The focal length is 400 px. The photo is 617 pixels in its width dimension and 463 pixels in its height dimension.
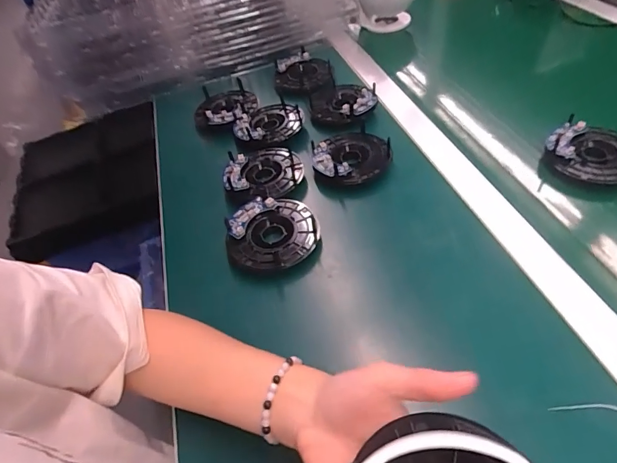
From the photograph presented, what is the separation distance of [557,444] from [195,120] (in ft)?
1.940

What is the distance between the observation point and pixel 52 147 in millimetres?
1357

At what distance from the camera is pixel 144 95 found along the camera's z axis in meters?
0.687

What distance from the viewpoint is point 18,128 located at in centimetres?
237.3

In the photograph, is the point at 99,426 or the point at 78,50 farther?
the point at 78,50

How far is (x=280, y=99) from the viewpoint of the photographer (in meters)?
0.623

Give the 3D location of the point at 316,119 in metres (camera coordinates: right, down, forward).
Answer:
(0.012, -0.165, 0.592)

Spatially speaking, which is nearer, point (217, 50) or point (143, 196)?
point (217, 50)

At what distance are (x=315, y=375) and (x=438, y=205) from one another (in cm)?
26.4

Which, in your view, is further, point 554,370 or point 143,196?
point 143,196

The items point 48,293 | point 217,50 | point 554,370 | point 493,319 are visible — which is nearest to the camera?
point 48,293

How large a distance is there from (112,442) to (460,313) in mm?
306

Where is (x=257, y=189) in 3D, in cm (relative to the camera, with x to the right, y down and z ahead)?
(-6.2, -5.1, 49.1)

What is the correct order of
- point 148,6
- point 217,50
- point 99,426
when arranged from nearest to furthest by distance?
point 99,426 → point 148,6 → point 217,50

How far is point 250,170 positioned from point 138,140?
2.776ft

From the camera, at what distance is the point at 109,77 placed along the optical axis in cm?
67.5

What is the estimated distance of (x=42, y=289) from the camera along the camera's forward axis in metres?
0.245

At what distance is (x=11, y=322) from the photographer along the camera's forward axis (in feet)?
0.741

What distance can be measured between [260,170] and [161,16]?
13.40 inches

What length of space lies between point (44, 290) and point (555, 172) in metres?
0.530

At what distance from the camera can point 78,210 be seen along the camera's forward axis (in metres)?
1.144

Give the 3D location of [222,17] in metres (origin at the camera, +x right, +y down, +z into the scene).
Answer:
(-0.143, -0.357, 0.671)

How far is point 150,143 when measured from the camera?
117.7cm
